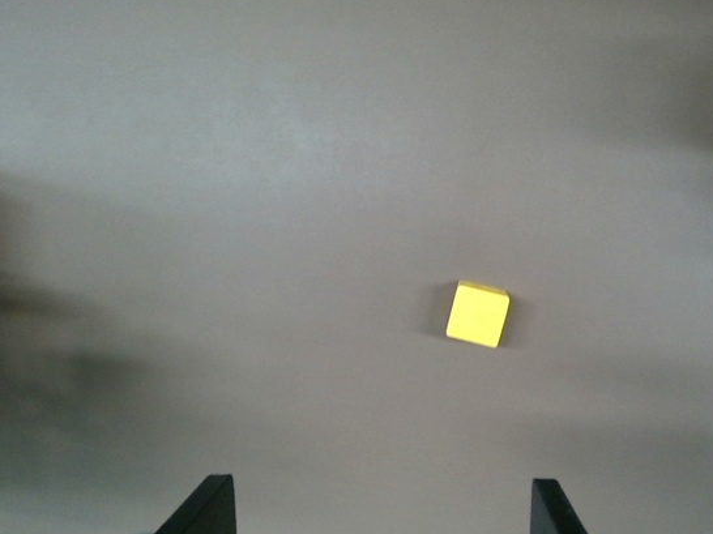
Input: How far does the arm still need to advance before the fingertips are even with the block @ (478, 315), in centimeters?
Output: 31cm
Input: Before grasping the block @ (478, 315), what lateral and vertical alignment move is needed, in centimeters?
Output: right: 7cm / up: 2cm
